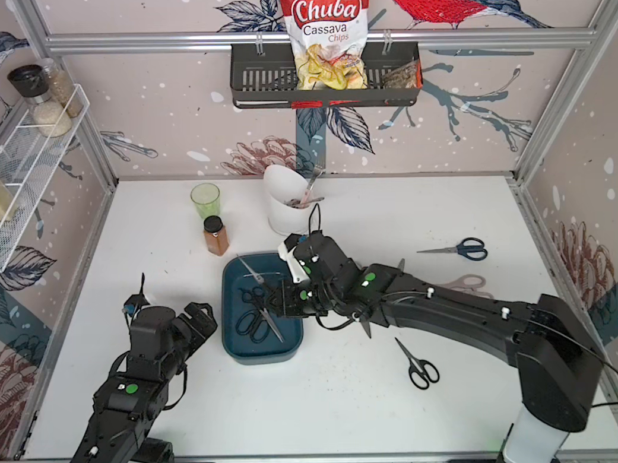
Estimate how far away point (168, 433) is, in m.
0.805
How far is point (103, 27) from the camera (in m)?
0.931
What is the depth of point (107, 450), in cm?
51.9
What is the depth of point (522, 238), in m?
1.094
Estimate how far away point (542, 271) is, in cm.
103.4
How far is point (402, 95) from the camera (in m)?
0.918
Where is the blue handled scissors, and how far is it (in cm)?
(474, 248), 107.0 cm
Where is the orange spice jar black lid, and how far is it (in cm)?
(217, 241), 102.8 cm
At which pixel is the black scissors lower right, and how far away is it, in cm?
(422, 372), 87.0 cm
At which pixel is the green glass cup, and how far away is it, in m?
(207, 197), 1.107 m
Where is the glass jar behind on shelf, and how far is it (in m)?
(62, 86), 0.862 m
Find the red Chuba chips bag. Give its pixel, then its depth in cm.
(328, 32), 83.9 cm
